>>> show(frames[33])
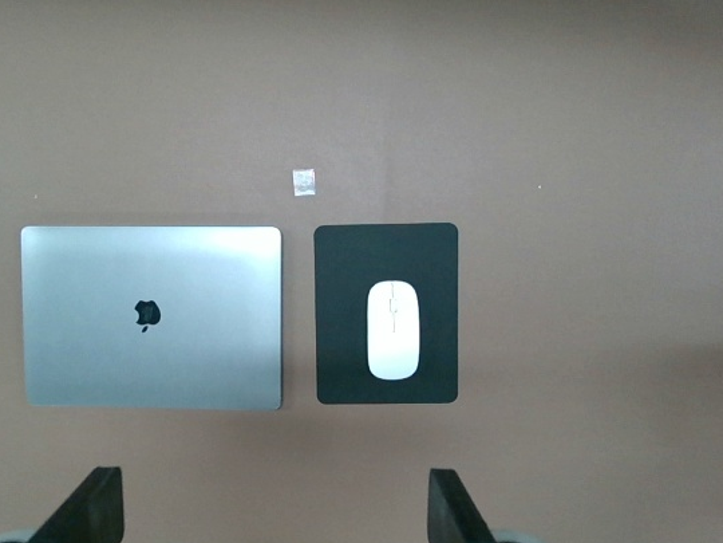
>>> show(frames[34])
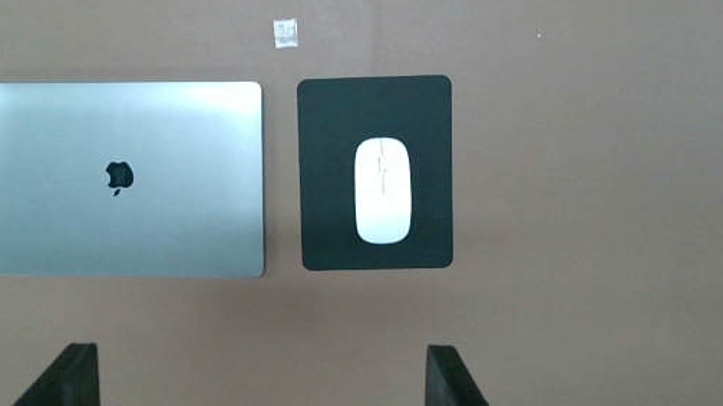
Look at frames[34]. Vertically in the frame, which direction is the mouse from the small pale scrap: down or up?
down
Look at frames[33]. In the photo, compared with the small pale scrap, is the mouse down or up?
down
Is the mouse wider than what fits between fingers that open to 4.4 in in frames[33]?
no
